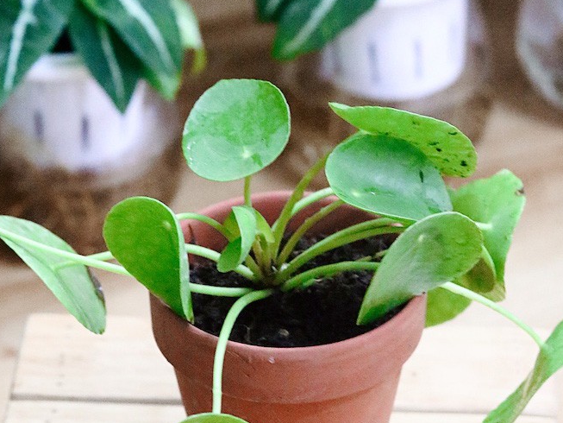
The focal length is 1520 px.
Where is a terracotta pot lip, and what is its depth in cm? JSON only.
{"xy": [300, 349], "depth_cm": 43.3}
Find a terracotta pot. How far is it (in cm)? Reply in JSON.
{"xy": [296, 402], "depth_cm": 44.1}
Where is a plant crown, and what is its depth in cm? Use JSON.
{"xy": [265, 255], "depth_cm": 46.0}
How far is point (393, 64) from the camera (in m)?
0.768
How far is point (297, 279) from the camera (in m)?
0.456
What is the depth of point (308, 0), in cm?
72.0
